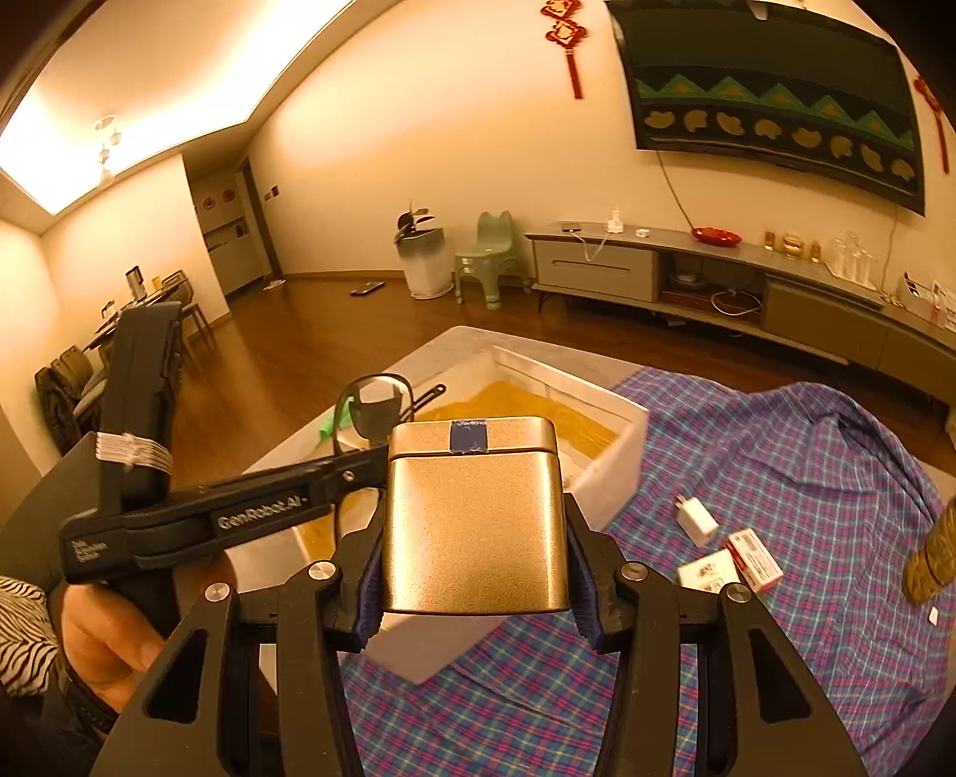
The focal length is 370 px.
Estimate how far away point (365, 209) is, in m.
2.73
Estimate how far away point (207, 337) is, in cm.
315.9
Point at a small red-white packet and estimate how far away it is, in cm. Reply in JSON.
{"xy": [754, 562], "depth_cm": 24.9}
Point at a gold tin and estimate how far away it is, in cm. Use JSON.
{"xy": [472, 541], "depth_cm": 8.1}
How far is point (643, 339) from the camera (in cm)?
152.6
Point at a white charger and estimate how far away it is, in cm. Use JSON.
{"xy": [698, 524], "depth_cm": 29.8}
